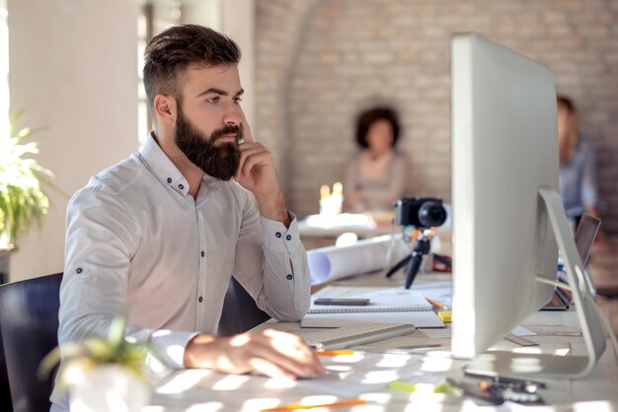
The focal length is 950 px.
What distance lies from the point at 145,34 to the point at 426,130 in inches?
104

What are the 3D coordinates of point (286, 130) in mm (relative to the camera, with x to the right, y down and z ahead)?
(-181, -617, 7734)

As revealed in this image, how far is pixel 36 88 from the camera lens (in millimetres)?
4027

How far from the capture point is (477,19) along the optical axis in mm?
7602

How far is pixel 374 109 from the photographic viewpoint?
757 cm

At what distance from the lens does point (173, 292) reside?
2143 mm

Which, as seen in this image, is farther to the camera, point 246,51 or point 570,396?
point 246,51

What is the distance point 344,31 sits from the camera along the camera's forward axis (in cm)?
770

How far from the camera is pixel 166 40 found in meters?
2.22

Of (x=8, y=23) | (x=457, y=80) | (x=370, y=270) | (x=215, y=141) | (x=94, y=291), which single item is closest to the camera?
(x=457, y=80)

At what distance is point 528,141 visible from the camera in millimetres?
1513

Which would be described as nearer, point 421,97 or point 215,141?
point 215,141

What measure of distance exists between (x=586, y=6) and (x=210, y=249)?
6.00 m

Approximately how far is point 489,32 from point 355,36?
3.50 feet

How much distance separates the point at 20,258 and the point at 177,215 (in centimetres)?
200

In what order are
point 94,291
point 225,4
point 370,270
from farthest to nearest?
1. point 225,4
2. point 370,270
3. point 94,291

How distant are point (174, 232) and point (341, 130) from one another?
5642 millimetres

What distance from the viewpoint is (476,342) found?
1301mm

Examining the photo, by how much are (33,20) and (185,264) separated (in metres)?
2.21

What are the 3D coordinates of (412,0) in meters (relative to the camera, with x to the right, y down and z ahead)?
(0.83, -1.65, 7.61)

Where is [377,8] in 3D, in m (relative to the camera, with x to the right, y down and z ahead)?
(0.55, -1.60, 7.64)

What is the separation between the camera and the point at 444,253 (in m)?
3.53

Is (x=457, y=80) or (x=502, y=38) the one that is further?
(x=502, y=38)
